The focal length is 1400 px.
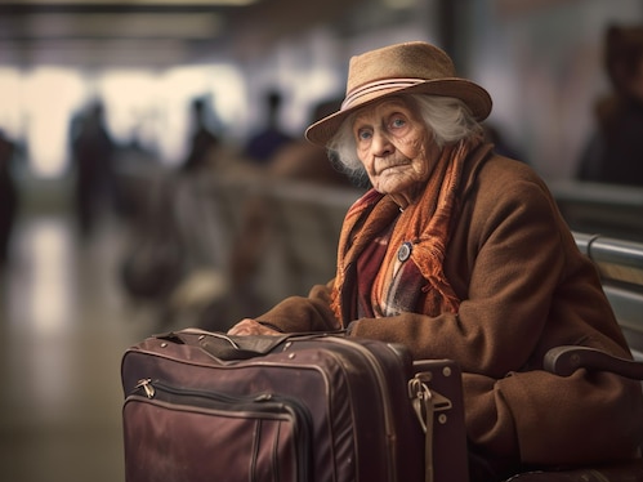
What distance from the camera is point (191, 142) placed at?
45.7 ft

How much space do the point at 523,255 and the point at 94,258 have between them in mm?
15011

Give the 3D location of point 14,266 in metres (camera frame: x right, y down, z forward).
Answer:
(-3.41, 0.28, 15.58)

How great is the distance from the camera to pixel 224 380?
230cm

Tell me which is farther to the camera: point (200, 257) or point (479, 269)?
point (200, 257)

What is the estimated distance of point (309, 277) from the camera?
6.94 meters

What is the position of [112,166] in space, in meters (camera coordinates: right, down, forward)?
(-4.33, -1.54, 29.12)

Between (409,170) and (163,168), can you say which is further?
(163,168)

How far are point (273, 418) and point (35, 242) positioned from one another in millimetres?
18402

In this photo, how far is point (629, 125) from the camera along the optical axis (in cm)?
590

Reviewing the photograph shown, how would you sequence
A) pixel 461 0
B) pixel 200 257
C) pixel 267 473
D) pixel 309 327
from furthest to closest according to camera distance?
pixel 461 0
pixel 200 257
pixel 309 327
pixel 267 473

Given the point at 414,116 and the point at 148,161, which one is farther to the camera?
the point at 148,161

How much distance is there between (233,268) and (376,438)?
6.75m

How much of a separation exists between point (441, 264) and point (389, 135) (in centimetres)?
26

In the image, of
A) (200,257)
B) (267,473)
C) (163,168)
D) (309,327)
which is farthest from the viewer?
(163,168)

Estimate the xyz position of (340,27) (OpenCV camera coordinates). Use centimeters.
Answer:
(31, -340, 2241)

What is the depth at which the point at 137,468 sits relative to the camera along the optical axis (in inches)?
98.3

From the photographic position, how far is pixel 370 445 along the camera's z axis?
2092 millimetres

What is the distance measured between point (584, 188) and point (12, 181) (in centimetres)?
1535

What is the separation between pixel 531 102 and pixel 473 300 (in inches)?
369

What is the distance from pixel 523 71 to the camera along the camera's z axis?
38.6ft

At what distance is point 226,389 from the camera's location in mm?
2296

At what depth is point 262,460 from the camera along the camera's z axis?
7.16 feet
